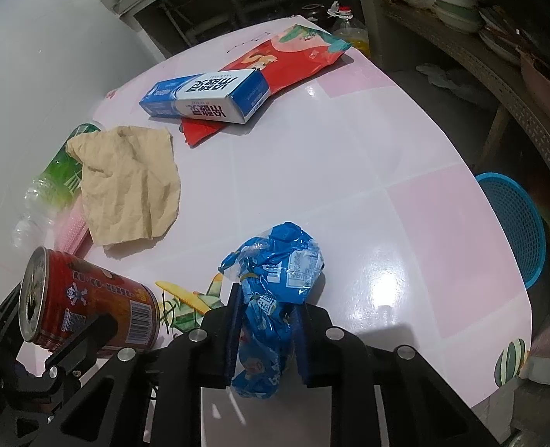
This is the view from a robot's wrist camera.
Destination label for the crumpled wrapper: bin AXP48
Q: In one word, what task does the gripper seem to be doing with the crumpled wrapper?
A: Grasping
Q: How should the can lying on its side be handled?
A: Grip it firmly around its body so that it doesn't roll away.
Q: What's the depth to the crumpled brown paper bag @ [131, 185]? I need it in centimeters. Leave out the unit.
A: 18.0
Q: I'd like the distance from the camera to the blue toothpaste box @ [208, 92]. I need it in centimeters. Leave out the unit.
A: 18.8
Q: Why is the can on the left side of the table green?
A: The can on the left is red, not green.
Q: How far is the red snack packet @ [286, 61] from where the picture was taken? I need it in centimeters. Leave out the unit.
A: 23.5
Q: checking depth order, the crumpled blue plastic wrapper @ [278, 278] or point [106, 223] nearer the camera?
A: crumpled blue plastic wrapper @ [278, 278]
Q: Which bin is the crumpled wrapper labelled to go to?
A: The crumpled wrapper is labelled to go to bin AXP48.
